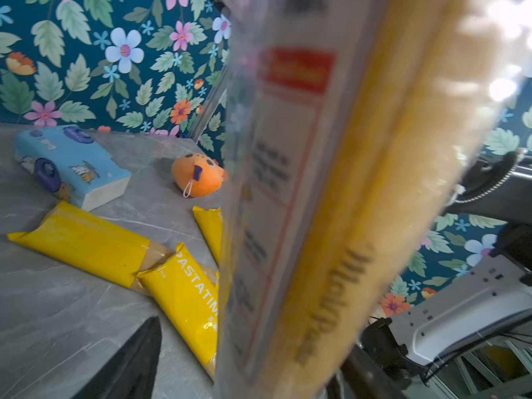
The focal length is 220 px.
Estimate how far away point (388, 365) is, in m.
0.38
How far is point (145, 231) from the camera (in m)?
0.42
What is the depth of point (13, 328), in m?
0.23
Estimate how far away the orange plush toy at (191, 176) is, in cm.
51.8
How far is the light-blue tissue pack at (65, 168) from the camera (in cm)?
34.9
